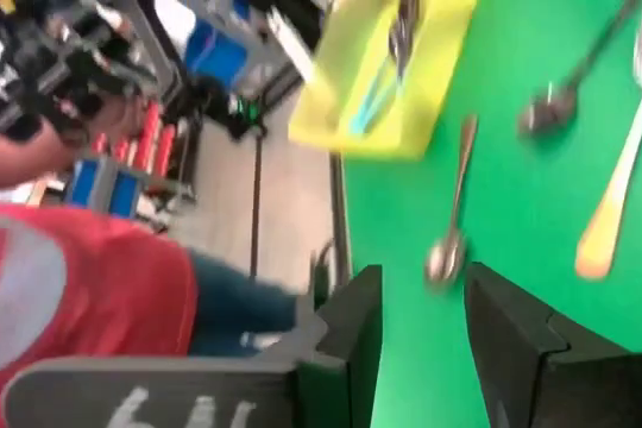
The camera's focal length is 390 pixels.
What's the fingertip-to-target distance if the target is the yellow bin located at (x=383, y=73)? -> approximately 43.2 cm
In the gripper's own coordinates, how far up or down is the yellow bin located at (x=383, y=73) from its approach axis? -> up 5.3 cm
